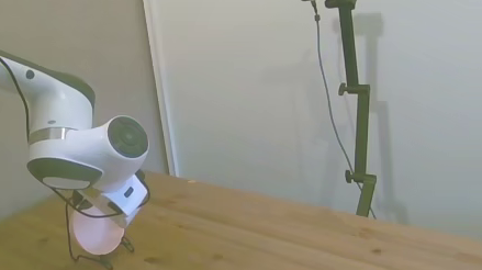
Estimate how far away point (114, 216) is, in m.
0.808
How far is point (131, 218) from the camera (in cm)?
78.3
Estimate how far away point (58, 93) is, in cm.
66.4
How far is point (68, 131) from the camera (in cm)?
64.0
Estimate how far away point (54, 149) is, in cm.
62.0
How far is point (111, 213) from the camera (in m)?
0.807
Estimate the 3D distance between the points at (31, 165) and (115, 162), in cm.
12.1
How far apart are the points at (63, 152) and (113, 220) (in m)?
0.247
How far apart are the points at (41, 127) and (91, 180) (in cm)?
10.9
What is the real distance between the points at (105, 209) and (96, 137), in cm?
22.7
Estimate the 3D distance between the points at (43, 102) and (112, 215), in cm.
26.6
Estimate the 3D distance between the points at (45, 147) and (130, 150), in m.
0.121
